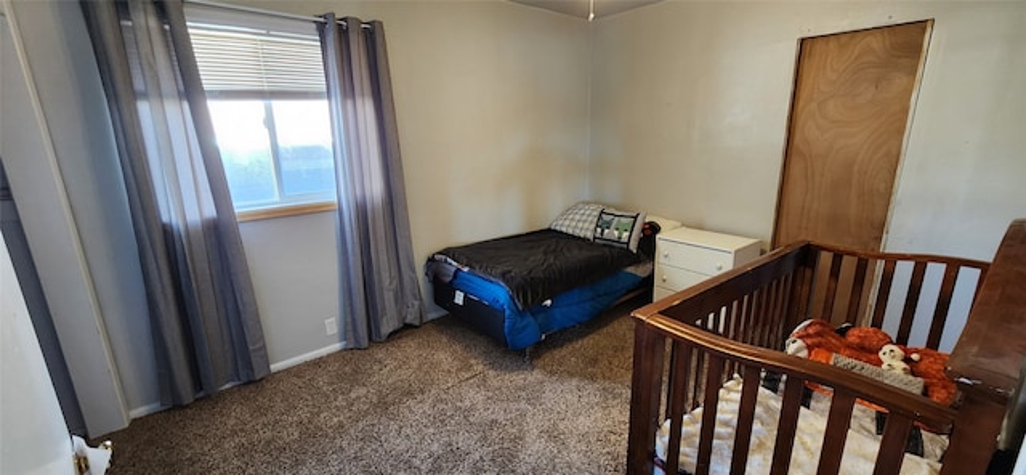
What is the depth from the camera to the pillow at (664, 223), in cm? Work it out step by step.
Edges: (645, 218), (682, 226)
Real span parallel to the image plane ≈ 28.8 cm
Apparent span = √((682 − 645)² + (226 − 218)²) = 38 px
Focal length ≈ 420 px
Distance from the camera = focal length × real span ÷ apparent span = 420 × 28.8 ÷ 38 = 318.3 cm
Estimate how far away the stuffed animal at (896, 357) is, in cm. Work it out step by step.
Edges: (878, 352), (916, 362)
Real span parallel to the image plane ≈ 14.9 cm
Apparent span = √((916 − 878)² + (362 − 352)²) = 39 px
Distance from the camera = focal length × real span ÷ apparent span = 420 × 14.9 ÷ 39 = 160.5 cm
